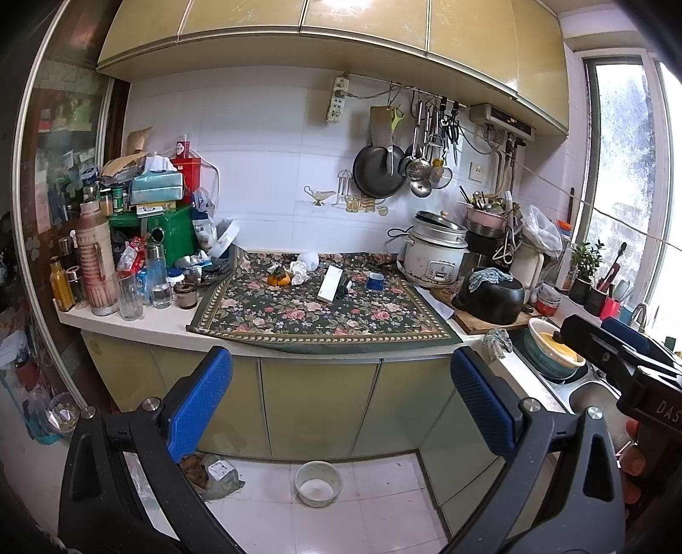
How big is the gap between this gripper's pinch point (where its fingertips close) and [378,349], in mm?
548

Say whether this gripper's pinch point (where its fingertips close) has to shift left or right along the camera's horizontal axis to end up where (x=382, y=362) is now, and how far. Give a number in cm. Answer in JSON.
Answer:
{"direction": "right", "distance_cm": 11.5}

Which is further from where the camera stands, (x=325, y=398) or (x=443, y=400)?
(x=443, y=400)

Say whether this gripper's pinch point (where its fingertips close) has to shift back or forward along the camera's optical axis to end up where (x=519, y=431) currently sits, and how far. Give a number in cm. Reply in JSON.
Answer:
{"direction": "back", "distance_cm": 7.2}

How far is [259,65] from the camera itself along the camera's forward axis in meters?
0.742

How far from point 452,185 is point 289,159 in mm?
722

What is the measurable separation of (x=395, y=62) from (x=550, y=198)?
91.7 cm

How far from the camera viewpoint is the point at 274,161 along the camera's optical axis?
3.051 ft

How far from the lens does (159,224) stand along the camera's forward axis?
0.658 metres

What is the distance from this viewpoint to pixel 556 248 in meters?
0.777

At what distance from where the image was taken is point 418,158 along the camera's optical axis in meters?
0.927

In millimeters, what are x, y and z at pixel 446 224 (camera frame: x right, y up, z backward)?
(384, 186, -896)

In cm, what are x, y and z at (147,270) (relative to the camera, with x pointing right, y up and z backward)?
(-54.3, 1.5, -59.0)

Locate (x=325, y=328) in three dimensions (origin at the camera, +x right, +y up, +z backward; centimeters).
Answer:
(-4.2, -14.0, -68.1)

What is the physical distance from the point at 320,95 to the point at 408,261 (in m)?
0.751

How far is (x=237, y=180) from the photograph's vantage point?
36.74 inches

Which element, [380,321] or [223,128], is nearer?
[380,321]

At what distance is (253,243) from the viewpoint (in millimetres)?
1051

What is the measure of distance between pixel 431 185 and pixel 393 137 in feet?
0.829

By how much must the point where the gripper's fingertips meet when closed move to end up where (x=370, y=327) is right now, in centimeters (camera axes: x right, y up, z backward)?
(8.0, -10.9, -58.1)

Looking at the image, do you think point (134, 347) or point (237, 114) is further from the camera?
point (237, 114)

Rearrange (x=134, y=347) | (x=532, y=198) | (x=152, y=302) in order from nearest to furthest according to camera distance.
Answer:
1. (x=134, y=347)
2. (x=152, y=302)
3. (x=532, y=198)

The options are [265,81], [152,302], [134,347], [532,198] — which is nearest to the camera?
[134,347]

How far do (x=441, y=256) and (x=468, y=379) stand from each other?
2.938ft

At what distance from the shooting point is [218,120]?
32.02 inches

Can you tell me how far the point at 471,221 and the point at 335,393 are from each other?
88.3cm

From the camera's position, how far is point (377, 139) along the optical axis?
88.6 cm
